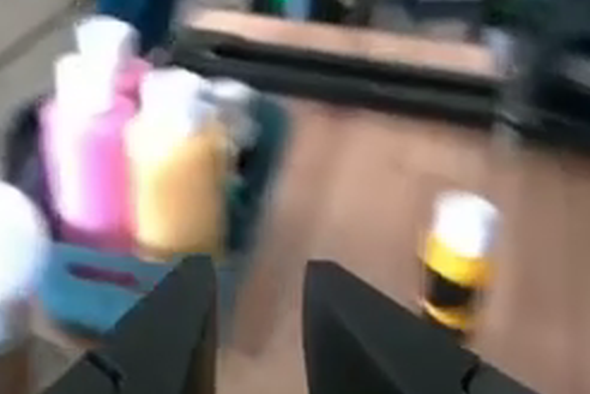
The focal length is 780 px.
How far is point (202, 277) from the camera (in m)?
0.10
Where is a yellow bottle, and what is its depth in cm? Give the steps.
Location: (173, 138)
Opposite edges: (130, 167), (228, 157)
Span in the image = √((228 - 130)² + (167 - 157)²) = 99 px
Physical span ≈ 5.2 cm
Depth = focal length · physical span / span in the image = 780 · 5.2 / 99 = 41.0 cm
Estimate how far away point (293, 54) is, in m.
0.78
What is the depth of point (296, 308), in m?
0.49
